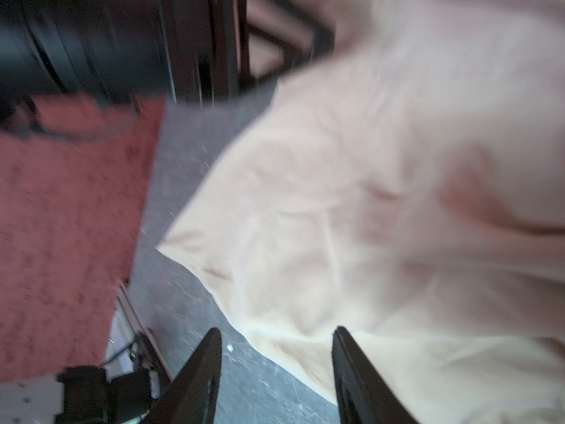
How far into the scene is the spot at (405, 83), counting from the camera? Reply in plain English.

In this image, the depth of the spot at (405, 83) is roughly 18.1 centimetres.

Range to the spot at (462, 31)? Reply in plain English.

The spot at (462, 31) is at a depth of 15.8 centimetres.

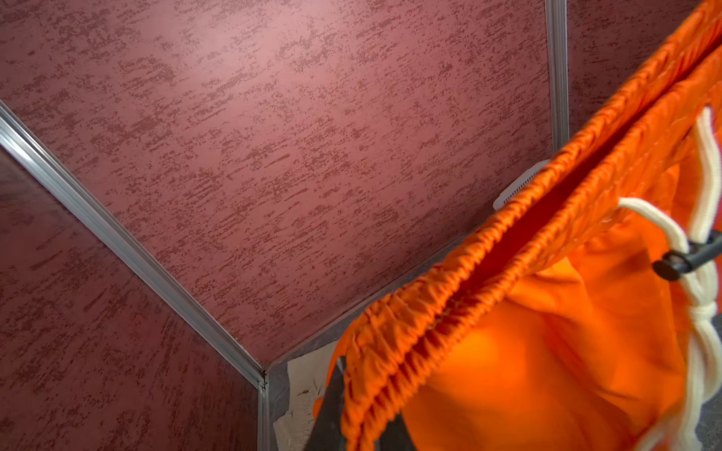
How far into the scene is the spot at (465, 123), counting from the camera? Reply in plain English.

In this image, the depth of the spot at (465, 123) is roughly 72.4 centimetres.

Range to the spot at (493, 133)? Reply in plain English.

The spot at (493, 133) is at a depth of 76.8 centimetres.

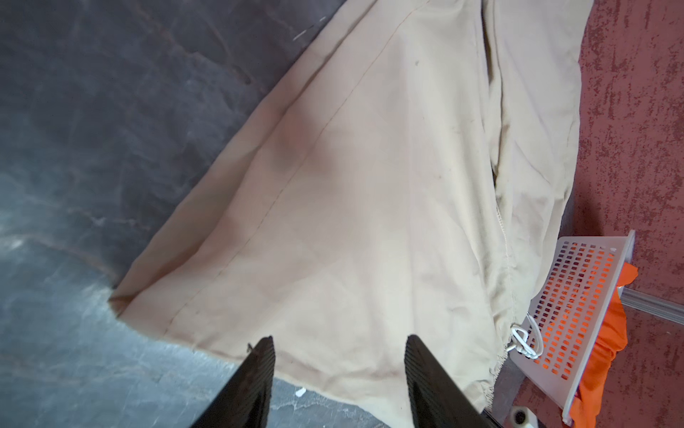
How far into the scene is the spot at (515, 126), counting from the camera? Reply in plain English.

In this image, the depth of the spot at (515, 126) is roughly 29.0 centimetres.

Range to the spot at (457, 409)? Reply in plain English.

The spot at (457, 409) is at a depth of 6.1 centimetres.

